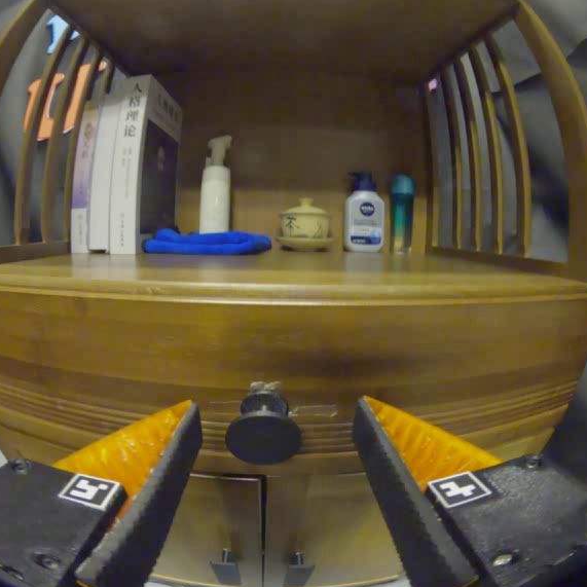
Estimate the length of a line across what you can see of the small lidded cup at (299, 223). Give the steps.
Actual size ≈ 7.5 cm
Edges: (278, 223), (331, 225)
Size in the image = √((331 − 278)² + (225 − 223)²) = 53 px
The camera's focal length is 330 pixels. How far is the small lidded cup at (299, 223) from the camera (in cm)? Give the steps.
Depth = focal length × actual size ÷ size in the image = 330 × 7.5 ÷ 53 = 46.7 cm
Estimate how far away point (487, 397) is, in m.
0.186
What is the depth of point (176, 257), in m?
0.338
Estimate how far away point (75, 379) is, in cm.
17.7
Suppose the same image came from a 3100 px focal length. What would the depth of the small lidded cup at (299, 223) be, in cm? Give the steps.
Depth = focal length × actual size ÷ size in the image = 3100 × 7.5 ÷ 53 = 438.7 cm
